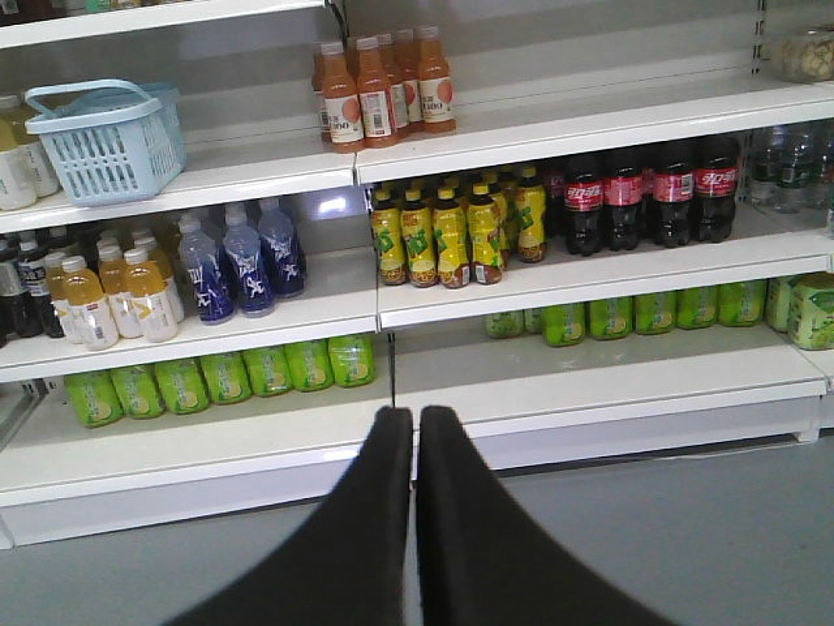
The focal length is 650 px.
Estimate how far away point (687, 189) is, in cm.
131.3
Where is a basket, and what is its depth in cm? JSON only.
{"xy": [111, 153], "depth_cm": 107.4}
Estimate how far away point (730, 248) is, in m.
1.337
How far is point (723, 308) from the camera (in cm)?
150.5
